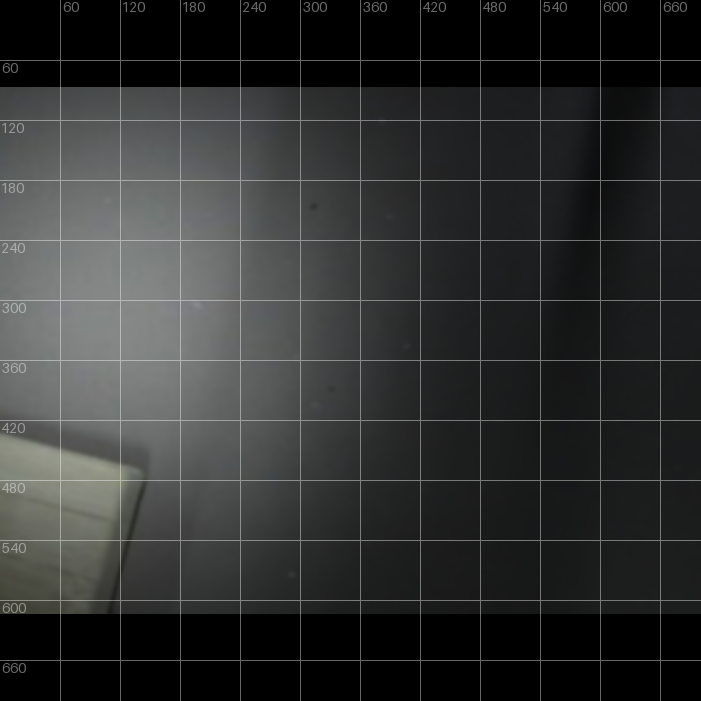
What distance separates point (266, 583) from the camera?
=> 37.1 centimetres
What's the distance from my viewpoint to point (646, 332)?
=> 35.9 centimetres
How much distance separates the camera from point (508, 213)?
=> 37.9 centimetres
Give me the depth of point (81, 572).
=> 36.9 centimetres
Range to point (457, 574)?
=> 35.7 centimetres
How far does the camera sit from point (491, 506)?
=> 36.0 centimetres
